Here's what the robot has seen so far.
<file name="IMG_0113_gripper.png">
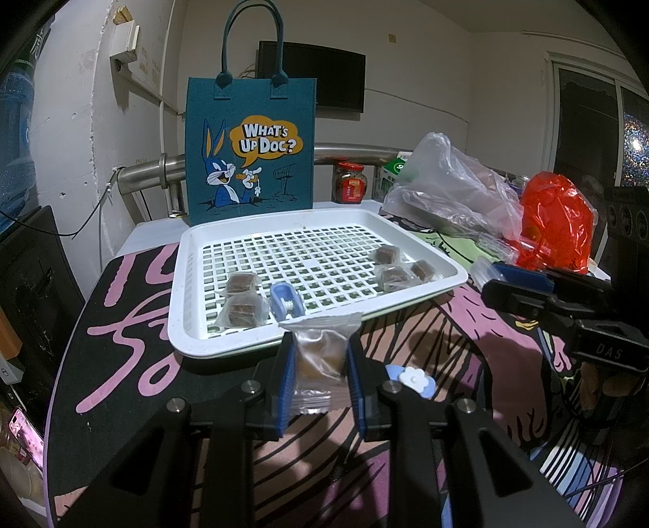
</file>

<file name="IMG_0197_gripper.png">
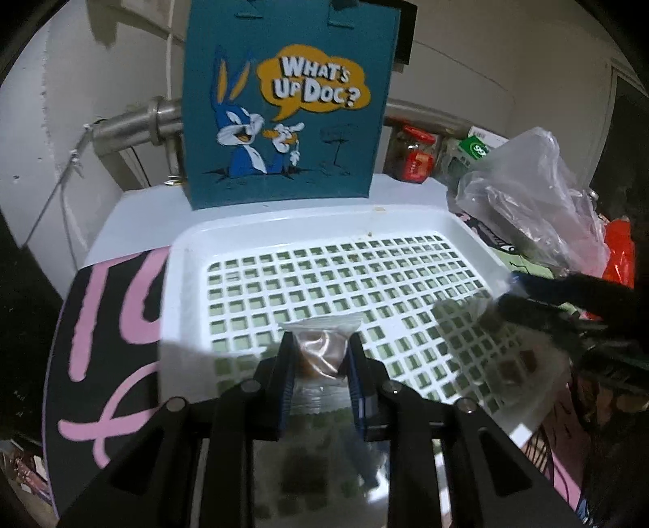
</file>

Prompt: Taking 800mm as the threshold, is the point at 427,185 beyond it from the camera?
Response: no

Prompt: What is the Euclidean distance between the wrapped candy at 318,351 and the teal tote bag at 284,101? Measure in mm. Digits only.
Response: 287

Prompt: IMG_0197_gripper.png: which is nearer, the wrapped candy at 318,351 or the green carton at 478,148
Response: wrapped candy

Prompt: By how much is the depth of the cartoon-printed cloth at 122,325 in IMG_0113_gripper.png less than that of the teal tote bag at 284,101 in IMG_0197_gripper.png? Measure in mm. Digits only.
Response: 50

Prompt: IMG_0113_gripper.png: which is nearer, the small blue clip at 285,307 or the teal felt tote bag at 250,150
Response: small blue clip

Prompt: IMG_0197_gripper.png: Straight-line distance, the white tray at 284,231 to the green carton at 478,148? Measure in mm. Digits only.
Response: 432

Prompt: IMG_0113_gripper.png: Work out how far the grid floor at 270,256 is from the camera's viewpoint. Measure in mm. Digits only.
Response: 320

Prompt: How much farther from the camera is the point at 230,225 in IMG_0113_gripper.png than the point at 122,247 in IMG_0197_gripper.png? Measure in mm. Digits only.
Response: 136

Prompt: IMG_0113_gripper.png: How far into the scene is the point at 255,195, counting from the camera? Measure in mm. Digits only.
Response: 471

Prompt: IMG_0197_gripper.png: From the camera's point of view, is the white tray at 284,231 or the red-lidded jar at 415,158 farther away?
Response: red-lidded jar

